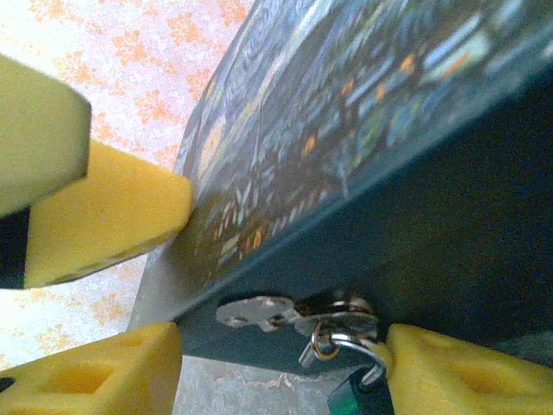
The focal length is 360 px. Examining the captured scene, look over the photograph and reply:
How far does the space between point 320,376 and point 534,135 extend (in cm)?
13.5

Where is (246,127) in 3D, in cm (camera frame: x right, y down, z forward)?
(-0.7, -2.0, 9.1)

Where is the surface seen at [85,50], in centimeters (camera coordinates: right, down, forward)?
(-29.7, -24.3, 56.1)

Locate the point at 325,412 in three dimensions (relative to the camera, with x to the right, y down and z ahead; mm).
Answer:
(19, 78, 137)

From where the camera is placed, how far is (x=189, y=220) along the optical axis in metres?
0.114

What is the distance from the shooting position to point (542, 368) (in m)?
0.068

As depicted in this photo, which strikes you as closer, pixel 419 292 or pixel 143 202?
pixel 419 292

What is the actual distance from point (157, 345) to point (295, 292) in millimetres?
36

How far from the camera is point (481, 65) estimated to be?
0.038m

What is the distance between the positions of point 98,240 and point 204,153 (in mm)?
45

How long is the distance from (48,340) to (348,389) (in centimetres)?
67.6

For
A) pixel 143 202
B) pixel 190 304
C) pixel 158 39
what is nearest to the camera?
pixel 190 304

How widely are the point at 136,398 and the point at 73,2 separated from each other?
651 millimetres

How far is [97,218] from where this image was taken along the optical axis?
0.371 ft

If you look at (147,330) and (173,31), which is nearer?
(147,330)

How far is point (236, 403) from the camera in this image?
0.199 meters

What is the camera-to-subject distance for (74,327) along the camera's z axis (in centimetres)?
62.4

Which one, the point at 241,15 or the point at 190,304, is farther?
the point at 241,15

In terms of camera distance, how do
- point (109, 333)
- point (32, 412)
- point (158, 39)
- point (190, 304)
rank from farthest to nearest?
point (109, 333) → point (158, 39) → point (190, 304) → point (32, 412)

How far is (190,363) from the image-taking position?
28.3cm

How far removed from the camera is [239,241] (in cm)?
6.8

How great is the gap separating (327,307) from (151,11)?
648mm

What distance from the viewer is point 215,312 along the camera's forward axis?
8.2 centimetres
